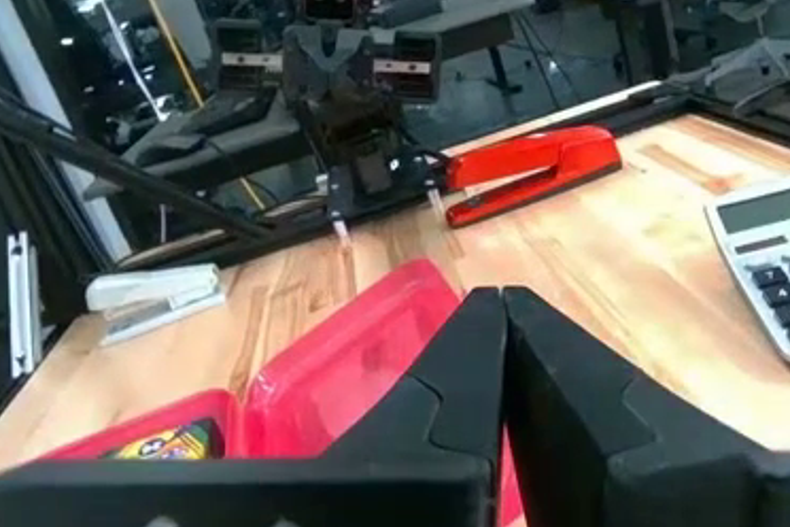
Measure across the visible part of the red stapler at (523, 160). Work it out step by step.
True span ≈ 5.9 cm
Opposite edges: (516, 139), (537, 197)
Span in pixels = √((537 − 516)² + (197 − 139)²) = 62 px
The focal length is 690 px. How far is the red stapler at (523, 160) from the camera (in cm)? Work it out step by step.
Depth = focal length × true span / span in pixels = 690 × 5.9 / 62 = 65.7 cm
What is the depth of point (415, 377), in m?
0.073
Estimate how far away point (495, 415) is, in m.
0.065
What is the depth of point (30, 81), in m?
3.202
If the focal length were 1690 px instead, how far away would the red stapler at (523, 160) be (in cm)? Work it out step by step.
Depth = focal length × true span / span in pixels = 1690 × 5.9 / 62 = 160.8 cm
